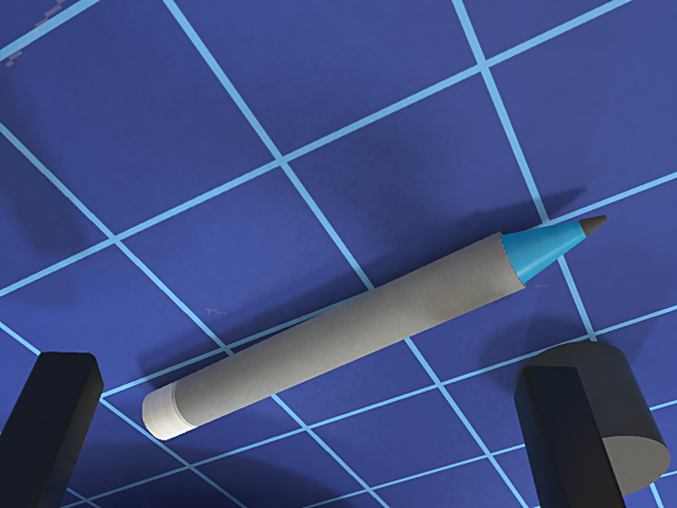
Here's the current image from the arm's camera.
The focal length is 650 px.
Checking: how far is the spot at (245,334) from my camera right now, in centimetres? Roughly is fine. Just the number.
15

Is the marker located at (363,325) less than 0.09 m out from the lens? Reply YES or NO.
NO

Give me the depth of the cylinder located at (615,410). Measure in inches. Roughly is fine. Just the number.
6

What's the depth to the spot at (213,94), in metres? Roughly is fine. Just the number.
0.11

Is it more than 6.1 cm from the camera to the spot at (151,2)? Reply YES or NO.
YES

